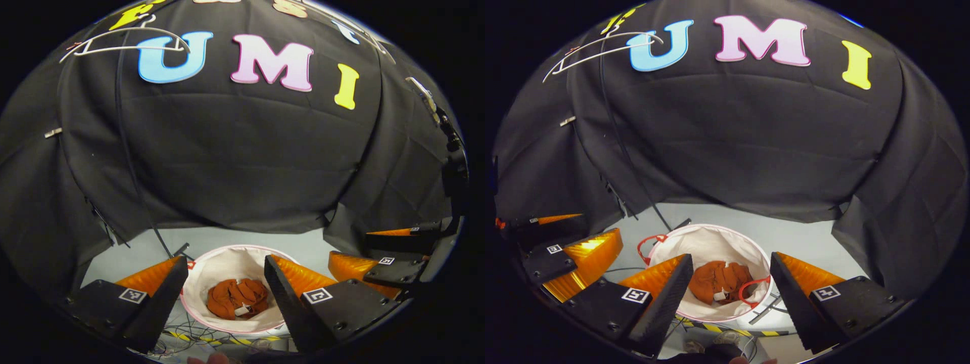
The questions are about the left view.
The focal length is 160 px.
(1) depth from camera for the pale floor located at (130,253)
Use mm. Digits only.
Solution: 788
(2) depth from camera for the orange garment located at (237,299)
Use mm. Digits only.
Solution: 427
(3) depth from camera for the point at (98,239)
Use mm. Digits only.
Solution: 706
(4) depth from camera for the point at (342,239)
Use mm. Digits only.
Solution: 963
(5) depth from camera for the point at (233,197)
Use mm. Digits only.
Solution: 805
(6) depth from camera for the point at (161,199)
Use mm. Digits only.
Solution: 771
